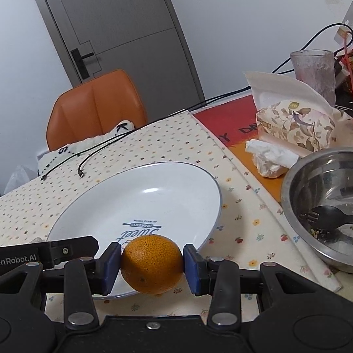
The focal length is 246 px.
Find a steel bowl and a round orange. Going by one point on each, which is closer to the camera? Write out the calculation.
Steel bowl: at (343, 209), depth ≈ 18.1 cm
Round orange: at (152, 264), depth ≈ 11.8 cm
Depths: 11.8 < 18.1
Closer: round orange
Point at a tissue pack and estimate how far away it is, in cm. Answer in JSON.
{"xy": [294, 127], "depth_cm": 27.1}
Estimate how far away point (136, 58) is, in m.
1.561
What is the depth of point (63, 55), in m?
1.445
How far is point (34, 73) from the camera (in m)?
1.466
